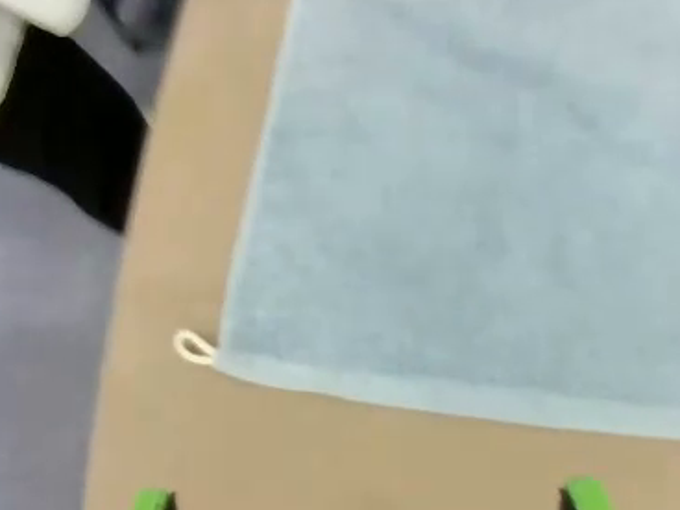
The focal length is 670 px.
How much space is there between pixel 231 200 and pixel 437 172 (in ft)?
0.468

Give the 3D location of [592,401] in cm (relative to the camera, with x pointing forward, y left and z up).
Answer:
(37.8, -15.2, -8.7)

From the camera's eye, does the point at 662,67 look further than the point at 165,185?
No

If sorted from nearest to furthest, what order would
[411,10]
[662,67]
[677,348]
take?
[677,348] → [662,67] → [411,10]

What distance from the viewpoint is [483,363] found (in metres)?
0.399

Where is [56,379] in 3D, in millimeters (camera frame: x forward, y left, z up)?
(1497, 686, -288)

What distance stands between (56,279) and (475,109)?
4.489ft

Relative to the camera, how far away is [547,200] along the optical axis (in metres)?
0.410

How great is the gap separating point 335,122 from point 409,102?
0.172 ft

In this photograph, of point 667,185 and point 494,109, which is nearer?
point 667,185

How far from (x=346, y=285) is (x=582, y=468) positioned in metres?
0.188

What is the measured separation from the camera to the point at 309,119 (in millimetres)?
461

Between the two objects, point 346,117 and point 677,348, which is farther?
point 346,117

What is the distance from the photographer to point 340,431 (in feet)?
1.352

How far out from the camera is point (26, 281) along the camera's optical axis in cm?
156.8

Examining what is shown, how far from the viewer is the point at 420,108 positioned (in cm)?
44.4

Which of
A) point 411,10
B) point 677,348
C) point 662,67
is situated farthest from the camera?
point 411,10

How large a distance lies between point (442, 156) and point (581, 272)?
0.383ft

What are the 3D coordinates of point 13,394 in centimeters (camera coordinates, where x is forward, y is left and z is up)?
(152.2, 82.3, -33.4)

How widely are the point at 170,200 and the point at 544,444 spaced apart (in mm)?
306

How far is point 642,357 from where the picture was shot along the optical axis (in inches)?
14.79

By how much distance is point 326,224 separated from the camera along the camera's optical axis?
44.2 centimetres

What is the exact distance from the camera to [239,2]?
0.501 metres
